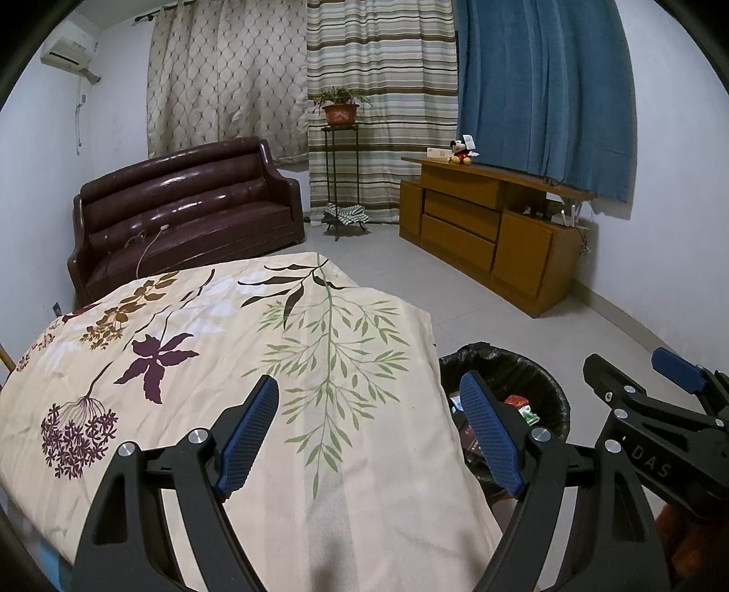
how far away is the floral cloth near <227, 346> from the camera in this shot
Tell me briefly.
Close to 0.30 m.
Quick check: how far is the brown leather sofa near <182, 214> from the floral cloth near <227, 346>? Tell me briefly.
Best guess: 2.10 m.
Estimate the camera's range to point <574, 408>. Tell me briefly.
That's 0.80 m.
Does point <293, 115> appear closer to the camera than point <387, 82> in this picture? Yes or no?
no
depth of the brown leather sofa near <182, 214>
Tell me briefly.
Roughly 1.76 m from the viewpoint.
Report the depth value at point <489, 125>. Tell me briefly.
Depth: 1.59 m.
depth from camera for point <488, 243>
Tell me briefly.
It's about 1.44 m away.
